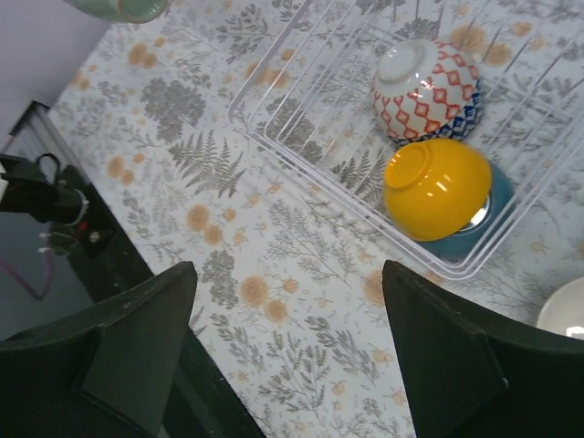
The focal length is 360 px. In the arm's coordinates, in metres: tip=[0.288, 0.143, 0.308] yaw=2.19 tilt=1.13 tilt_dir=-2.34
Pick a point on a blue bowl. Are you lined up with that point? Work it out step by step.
Blue bowl: at (454, 246)
Spot straight below the gripper: (385, 291)
Gap right in the image ≈ 0.076 m
Gap up in the image ≈ 0.040 m
Image right, in the arm's axes = (cos(yaw), sin(yaw)) = (cos(2.19), sin(2.19)) = (-0.580, 0.814)
Image up, in the arm's axes = (-sin(yaw), cos(yaw)) = (-0.814, -0.580)
Move = gap right · image right + gap up · image up = 0.076 · (-0.580, 0.814) + 0.040 · (-0.814, -0.580) = (-0.077, 0.039) m
New position = tip + move = (0.288, 0.143) + (-0.077, 0.039) = (0.211, 0.182) m
Distance to move = √((-0.077)² + 0.039²) = 0.086 m
Lined up (within 0.02 m)? 0.086 ≥ 0.02, so no
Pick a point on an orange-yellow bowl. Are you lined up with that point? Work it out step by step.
Orange-yellow bowl: at (436, 186)
Spot straight below the gripper: (385, 291)
Gap right in the image ≈ 0.064 m
Gap up in the image ≈ 0.091 m
Image right, in the arm's axes = (cos(yaw), sin(yaw)) = (cos(2.19), sin(2.19)) = (-0.580, 0.814)
Image up, in the arm's axes = (-sin(yaw), cos(yaw)) = (-0.814, -0.580)
Move = gap right · image right + gap up · image up = 0.064 · (-0.580, 0.814) + 0.091 · (-0.814, -0.580) = (-0.111, -0.001) m
New position = tip + move = (0.288, 0.143) + (-0.111, -0.001) = (0.177, 0.142) m
Distance to move = √((-0.111)² + (-0.001)²) = 0.111 m
Lined up (within 0.02 m)? 0.111 ≥ 0.02, so no
